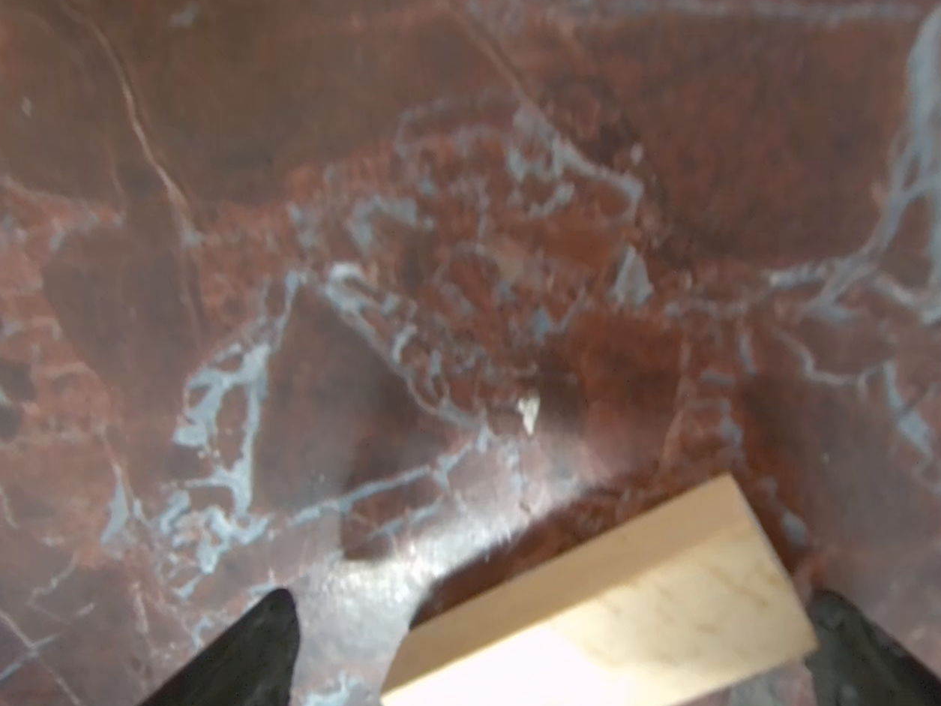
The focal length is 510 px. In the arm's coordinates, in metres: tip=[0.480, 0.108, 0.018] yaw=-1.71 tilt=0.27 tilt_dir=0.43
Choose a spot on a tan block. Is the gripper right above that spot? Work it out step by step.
Tan block: at (600, 637)
Going straight down, the gripper lands at: (541, 613)
Error right in the picture: about 0.012 m
Error up in the picture: about 0.004 m
Picture right, in the arm's axes = (cos(yaw), sin(yaw)) = (cos(-1.71), sin(-1.71)) = (-0.139, -0.990)
Picture up, in the arm's axes = (-sin(yaw), cos(yaw)) = (0.990, -0.139)
Move = error right * picture right + error up * picture up = 0.012 * (-0.139, -0.990) + 0.004 * (0.990, -0.139) = (0.002, -0.012) m
Goal = tip + move = (0.480, 0.108) + (0.002, -0.012) = (0.482, 0.096) m
Distance to move = sqrt(0.002^2 + (-0.012)^2) = 0.012 m
Lined up (within 0.02 m)? 0.012 < 0.02, so yes
